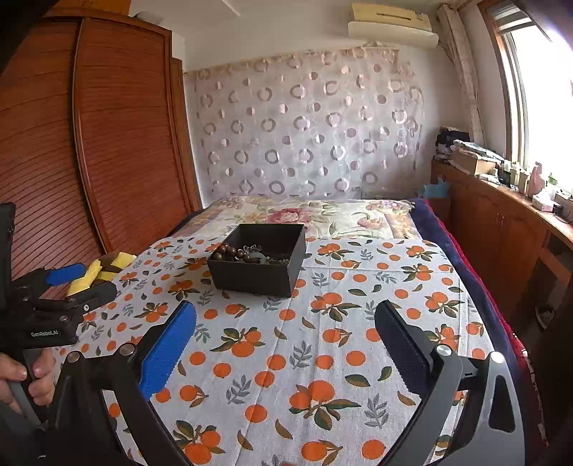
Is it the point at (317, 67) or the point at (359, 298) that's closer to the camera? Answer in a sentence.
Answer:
Measured from the camera, the closer of the point at (317, 67) and the point at (359, 298) is the point at (359, 298).
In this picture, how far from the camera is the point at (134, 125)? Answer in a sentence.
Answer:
The estimated depth of the point at (134, 125) from the camera is 0.83m.
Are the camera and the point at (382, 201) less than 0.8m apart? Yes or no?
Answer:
no
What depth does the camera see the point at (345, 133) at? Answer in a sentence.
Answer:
The range from the camera to the point at (345, 133) is 1.82m.
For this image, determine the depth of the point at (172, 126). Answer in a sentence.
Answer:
The image puts the point at (172, 126) at a depth of 1.12m.
